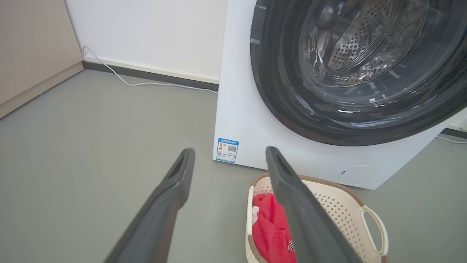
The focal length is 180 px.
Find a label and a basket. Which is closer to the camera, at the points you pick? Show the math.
Label: pixel (227, 145), depth ≈ 58.1 cm
Basket: pixel (346, 208), depth ≈ 46.2 cm
Depths: 46.2 < 58.1
Closer to the camera: basket
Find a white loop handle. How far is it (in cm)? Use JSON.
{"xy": [370, 211], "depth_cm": 41.2}
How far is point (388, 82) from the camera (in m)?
0.398
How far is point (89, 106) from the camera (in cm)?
81.8
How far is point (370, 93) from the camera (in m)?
0.412
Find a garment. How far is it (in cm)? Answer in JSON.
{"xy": [271, 231], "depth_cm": 38.7}
